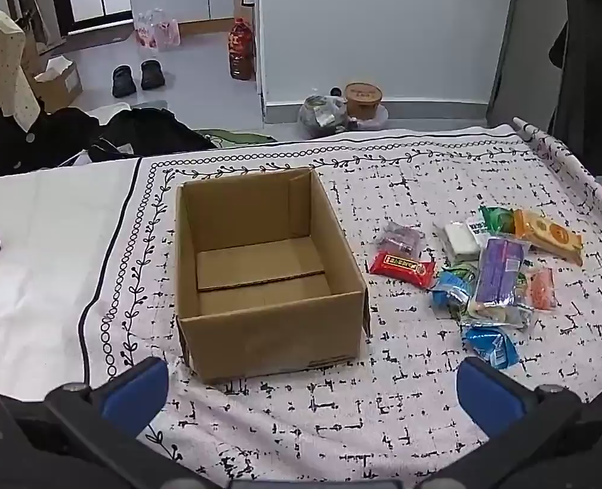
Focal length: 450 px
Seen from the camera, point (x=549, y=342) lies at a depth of 40.1 centimetres.
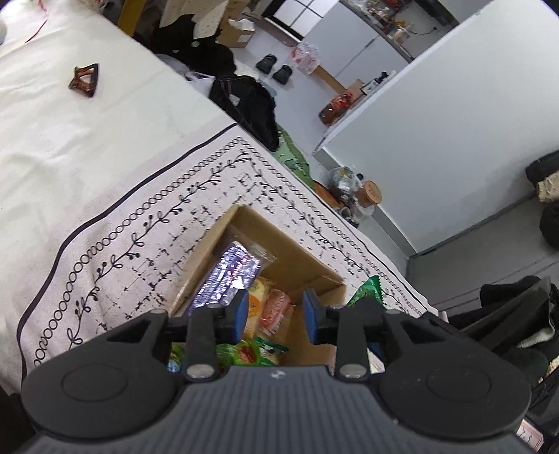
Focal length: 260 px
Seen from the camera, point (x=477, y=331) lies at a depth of 44.6 centimetres.
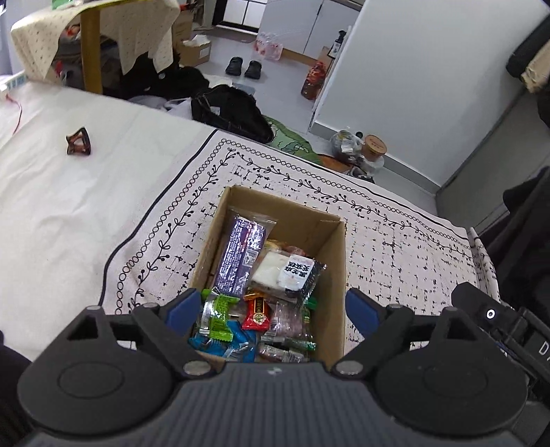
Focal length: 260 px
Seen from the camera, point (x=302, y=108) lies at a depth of 150.9 centimetres.
